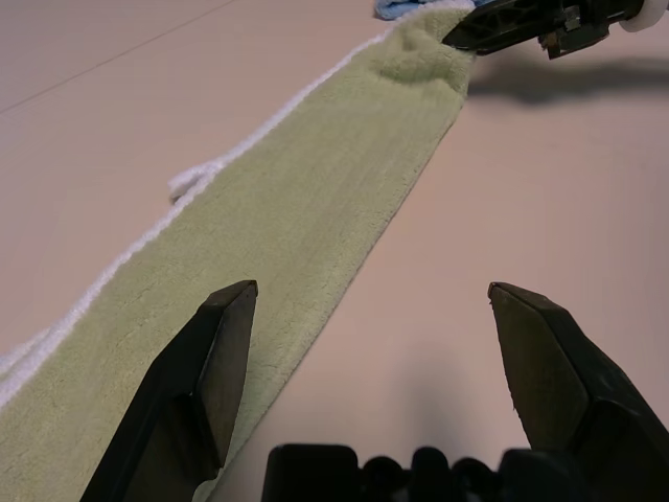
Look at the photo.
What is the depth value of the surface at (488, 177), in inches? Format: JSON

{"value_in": 10.5}

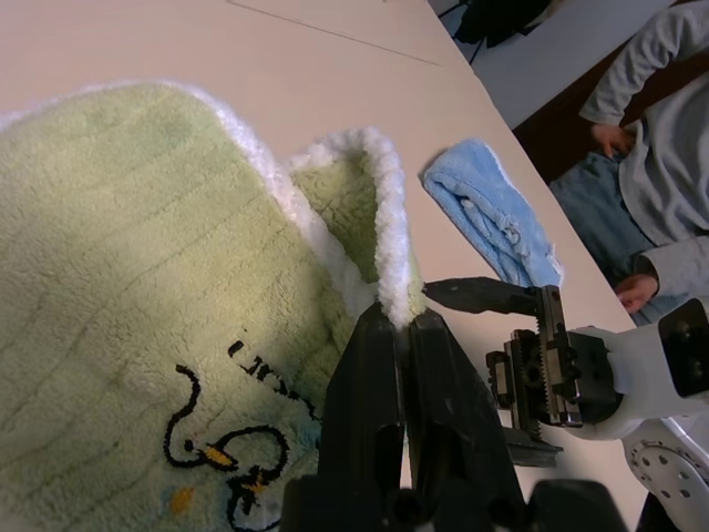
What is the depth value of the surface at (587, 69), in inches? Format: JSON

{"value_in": 76.2}

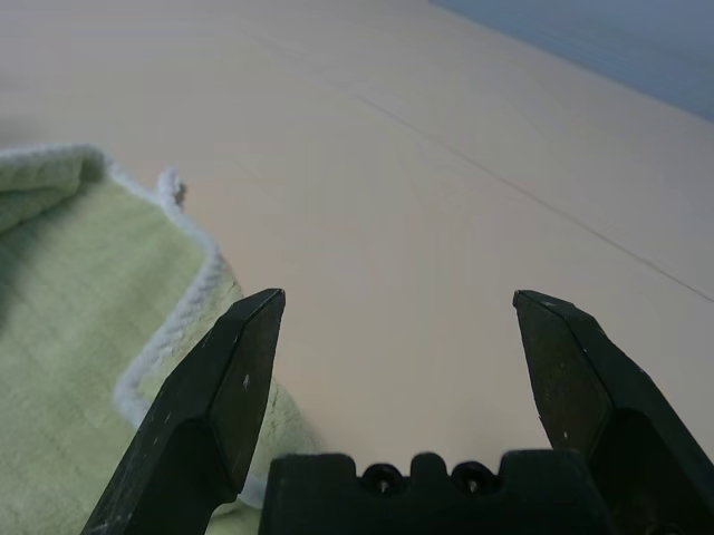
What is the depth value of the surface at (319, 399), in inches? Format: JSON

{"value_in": 7.9}

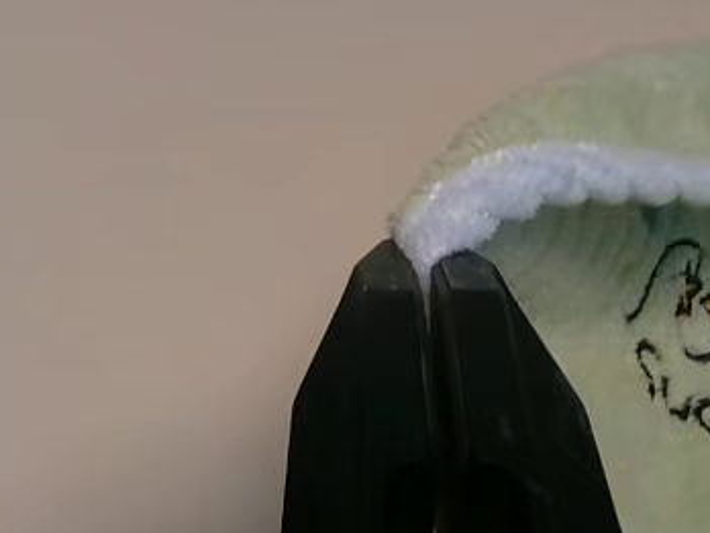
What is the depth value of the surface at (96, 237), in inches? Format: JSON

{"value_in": 9.8}

